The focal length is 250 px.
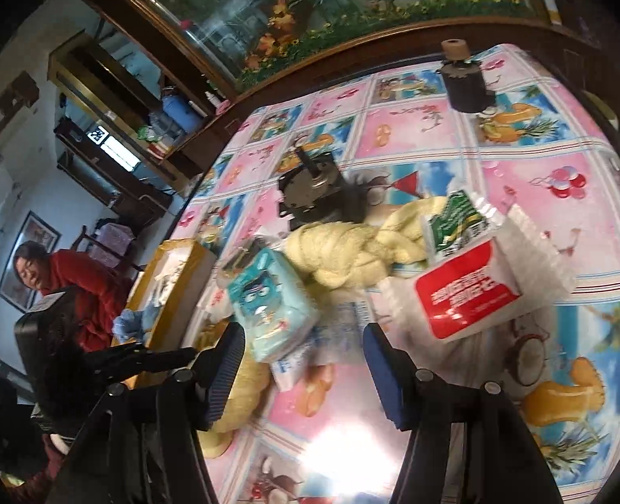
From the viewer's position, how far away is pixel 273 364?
0.17 meters

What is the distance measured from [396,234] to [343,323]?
0.249ft

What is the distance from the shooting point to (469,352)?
124 mm

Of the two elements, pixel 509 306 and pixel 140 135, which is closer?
pixel 509 306

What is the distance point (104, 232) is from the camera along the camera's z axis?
2639 millimetres

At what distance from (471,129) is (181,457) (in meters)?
0.34

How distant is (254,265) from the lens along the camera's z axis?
190 mm

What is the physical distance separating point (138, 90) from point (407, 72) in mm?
2321

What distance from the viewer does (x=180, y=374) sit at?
0.07 meters

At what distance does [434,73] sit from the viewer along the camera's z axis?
12.31 inches

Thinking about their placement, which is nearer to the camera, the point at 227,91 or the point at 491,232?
the point at 491,232

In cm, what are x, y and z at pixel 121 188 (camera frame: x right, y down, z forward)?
(-280.5, -99.3, 281.8)

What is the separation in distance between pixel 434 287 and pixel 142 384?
328mm

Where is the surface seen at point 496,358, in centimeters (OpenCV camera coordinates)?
(11.8, 6.5, 11.1)

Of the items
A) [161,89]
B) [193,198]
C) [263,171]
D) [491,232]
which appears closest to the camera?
[491,232]

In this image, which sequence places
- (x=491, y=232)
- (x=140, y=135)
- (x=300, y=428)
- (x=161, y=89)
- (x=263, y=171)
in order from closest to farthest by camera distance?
(x=491, y=232) → (x=300, y=428) → (x=263, y=171) → (x=161, y=89) → (x=140, y=135)

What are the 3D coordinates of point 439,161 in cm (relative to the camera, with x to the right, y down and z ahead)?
(13.2, -9.4, 21.6)

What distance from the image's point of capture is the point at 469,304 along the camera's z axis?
0.11 meters

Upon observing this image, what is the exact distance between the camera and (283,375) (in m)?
0.16

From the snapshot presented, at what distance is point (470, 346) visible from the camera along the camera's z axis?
12.6 centimetres

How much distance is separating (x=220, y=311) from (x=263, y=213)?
14.1cm

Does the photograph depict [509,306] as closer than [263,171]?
Yes

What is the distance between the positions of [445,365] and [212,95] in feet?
5.65
